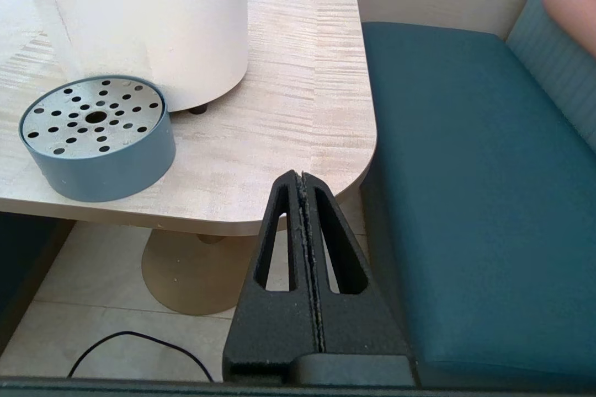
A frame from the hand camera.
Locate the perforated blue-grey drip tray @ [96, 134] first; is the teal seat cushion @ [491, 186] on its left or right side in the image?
right

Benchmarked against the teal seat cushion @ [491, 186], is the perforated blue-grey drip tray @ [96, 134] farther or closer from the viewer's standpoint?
closer

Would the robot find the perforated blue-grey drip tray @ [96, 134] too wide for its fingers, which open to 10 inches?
nope

